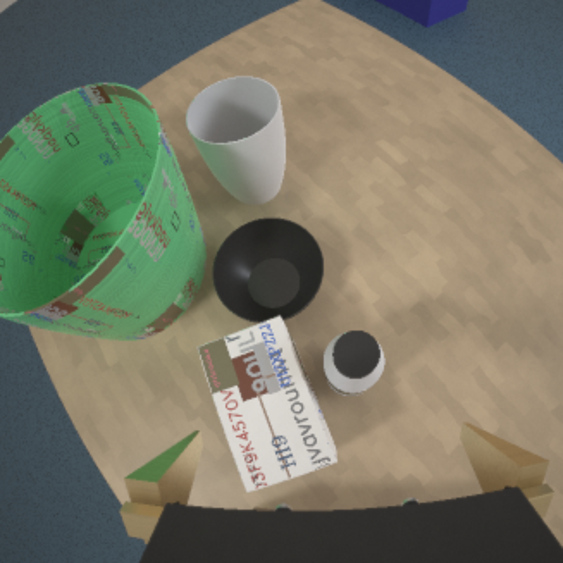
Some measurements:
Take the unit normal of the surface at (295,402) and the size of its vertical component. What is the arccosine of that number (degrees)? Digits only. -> 0
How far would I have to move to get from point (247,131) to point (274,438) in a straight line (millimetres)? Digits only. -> 303
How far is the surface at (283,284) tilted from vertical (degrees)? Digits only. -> 90
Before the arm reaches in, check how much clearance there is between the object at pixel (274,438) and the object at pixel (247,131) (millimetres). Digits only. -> 139
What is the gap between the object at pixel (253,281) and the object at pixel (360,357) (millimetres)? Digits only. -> 41
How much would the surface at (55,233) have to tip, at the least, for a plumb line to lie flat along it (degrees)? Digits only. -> 8
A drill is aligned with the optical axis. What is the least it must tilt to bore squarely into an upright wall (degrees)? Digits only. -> 69
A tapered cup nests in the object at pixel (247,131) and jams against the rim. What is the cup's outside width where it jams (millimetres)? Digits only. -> 81
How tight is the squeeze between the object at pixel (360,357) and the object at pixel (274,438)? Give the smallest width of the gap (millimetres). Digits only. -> 15
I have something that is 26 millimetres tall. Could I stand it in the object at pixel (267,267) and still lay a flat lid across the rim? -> yes
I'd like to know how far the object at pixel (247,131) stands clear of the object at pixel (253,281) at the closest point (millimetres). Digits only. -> 33
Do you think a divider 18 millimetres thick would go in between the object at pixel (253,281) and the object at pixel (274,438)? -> no
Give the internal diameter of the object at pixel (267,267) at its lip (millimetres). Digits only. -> 98
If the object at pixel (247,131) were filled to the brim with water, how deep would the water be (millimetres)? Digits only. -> 119
